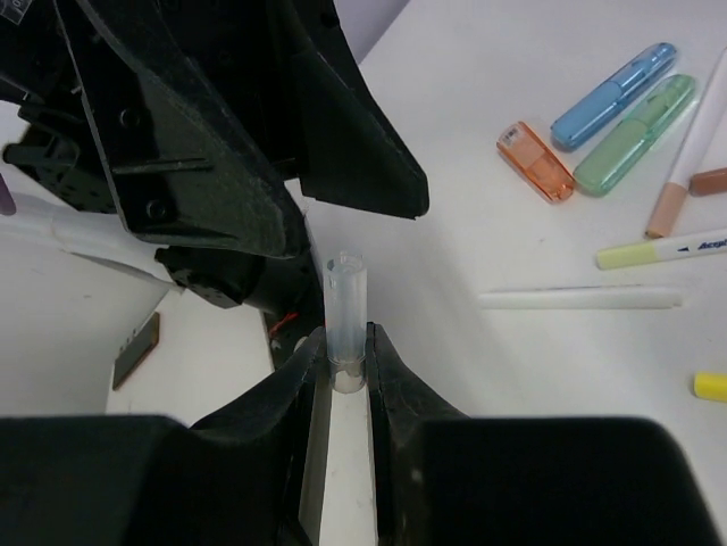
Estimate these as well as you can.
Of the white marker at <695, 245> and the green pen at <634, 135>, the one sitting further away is the green pen.
